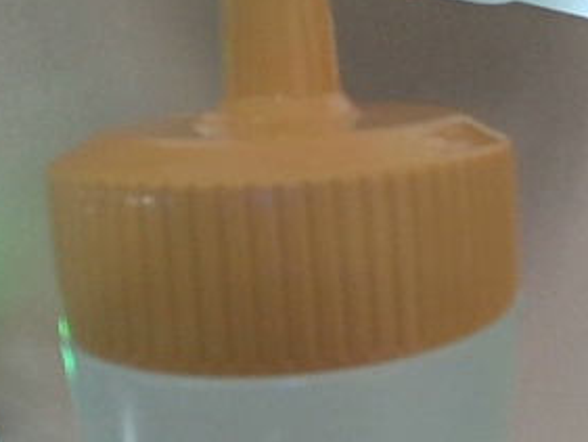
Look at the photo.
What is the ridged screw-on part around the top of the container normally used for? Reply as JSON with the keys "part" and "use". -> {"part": "cap", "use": "closing the container"}
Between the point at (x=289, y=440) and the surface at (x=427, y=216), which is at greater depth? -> The surface at (x=427, y=216) is more distant.
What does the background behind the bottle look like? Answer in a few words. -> Blurry, plain greyish-brown.
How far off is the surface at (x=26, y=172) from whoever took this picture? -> It's roughly 39.9 centimeters from the lens.
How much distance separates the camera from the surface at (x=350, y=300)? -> I'd say 7.3 centimeters.
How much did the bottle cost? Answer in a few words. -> Can't tell from the photo.
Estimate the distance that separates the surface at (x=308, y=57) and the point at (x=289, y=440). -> roughly 10.2 centimeters
